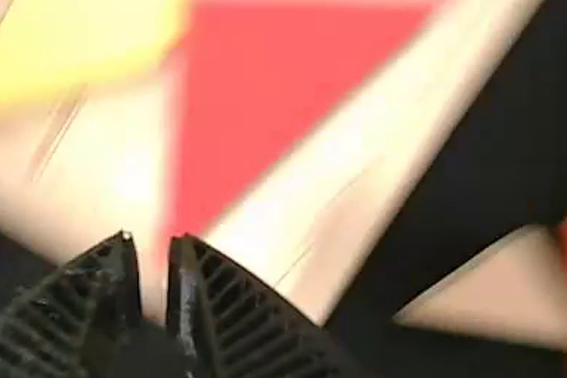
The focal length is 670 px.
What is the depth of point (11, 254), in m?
0.182
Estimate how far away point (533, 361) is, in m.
0.180
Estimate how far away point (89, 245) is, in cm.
18.1
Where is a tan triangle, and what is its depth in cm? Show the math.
Pixel: (499, 290)
Edge pixels: (487, 339), (504, 238)
Span in the image = √((504 − 487)² + (339 − 238)²) = 102 px
Real span ≈ 2.8 cm
Depth = focal length × real span ÷ span in the image = 670 × 2.8 ÷ 102 = 18.4 cm
